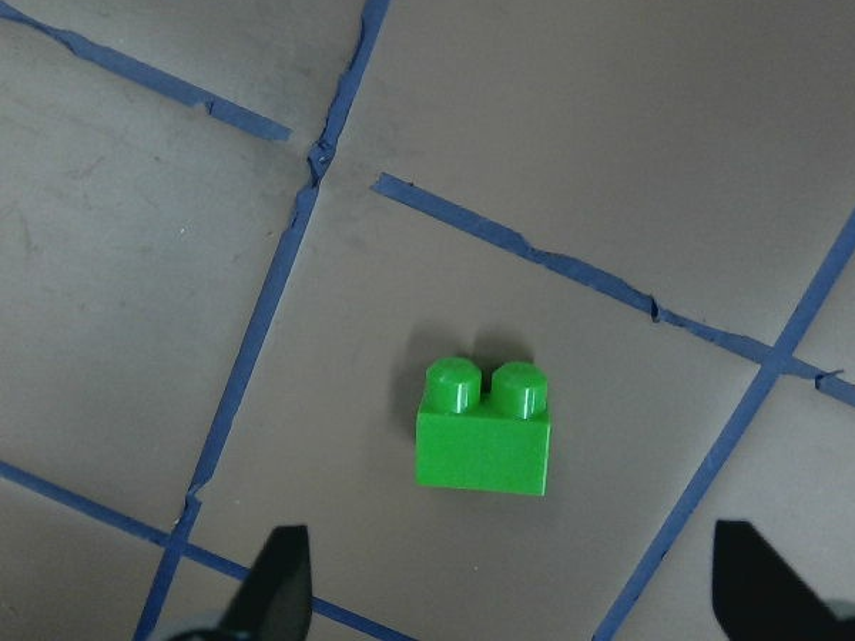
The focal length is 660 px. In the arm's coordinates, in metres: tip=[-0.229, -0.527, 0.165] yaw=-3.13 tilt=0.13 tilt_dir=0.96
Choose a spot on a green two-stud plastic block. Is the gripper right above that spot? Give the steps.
Green two-stud plastic block: at (479, 440)
Where the gripper would land: (511, 345)
Offset right in the picture: about -0.014 m
Offset up in the picture: about -0.038 m
Picture right, in the arm's axes = (cos(yaw), sin(yaw)) = (cos(-3.13), sin(-3.13)) = (-1.000, -0.012)
Picture up, in the arm's axes = (-sin(yaw), cos(yaw)) = (0.012, -1.000)
Move = offset right * picture right + offset up * picture up = -0.014 * (-1.000, -0.012) + (-0.038) * (0.012, -1.000) = (0.014, 0.038) m
New position = tip + move = (-0.229, -0.527) + (0.014, 0.038) = (-0.215, -0.489) m
Distance to move = sqrt(0.014^2 + 0.038^2) = 0.040 m
Lined up (within 0.02 m)? 0.040 >= 0.02, so no
